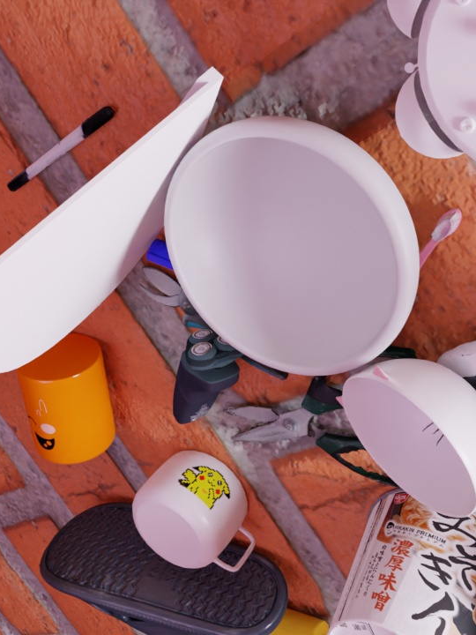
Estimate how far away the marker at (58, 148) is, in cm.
65.2
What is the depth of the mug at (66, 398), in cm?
76.8
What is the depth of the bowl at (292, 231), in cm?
53.3
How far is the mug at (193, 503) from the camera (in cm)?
74.5
